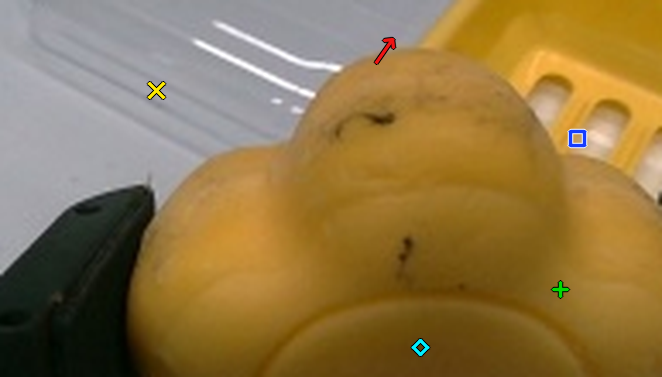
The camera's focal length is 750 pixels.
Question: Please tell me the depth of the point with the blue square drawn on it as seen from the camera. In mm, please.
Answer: It's 205 mm away.

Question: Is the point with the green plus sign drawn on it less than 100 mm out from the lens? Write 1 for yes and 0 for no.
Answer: 1

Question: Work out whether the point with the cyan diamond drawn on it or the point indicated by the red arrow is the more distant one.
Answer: The point indicated by the red arrow is deeper.

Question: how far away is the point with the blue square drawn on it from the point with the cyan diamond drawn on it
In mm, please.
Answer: It comes to 151 mm.

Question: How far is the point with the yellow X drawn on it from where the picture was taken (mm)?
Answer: About 227 mm.

